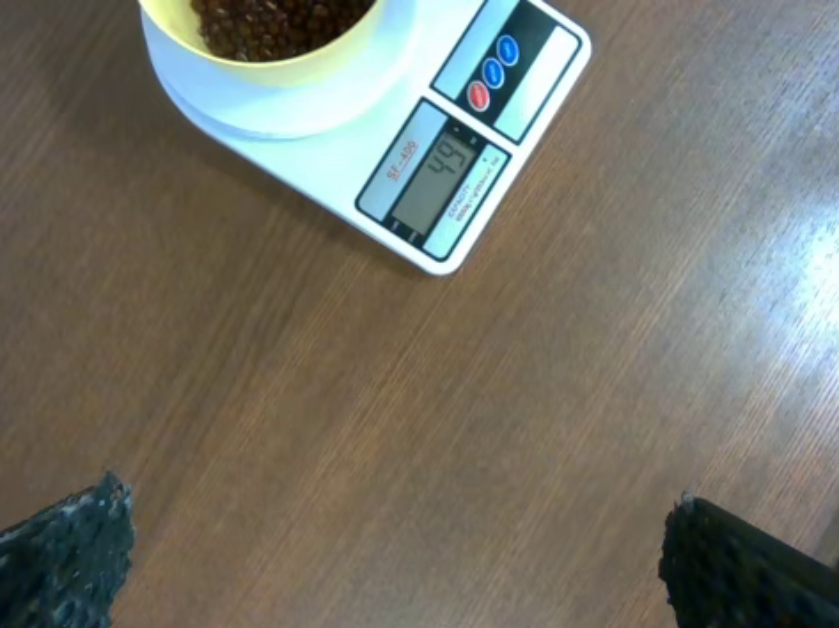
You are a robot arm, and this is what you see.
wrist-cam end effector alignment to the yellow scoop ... Left by 4 cm; up by 6 cm
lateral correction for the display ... Right
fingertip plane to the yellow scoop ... 20 cm
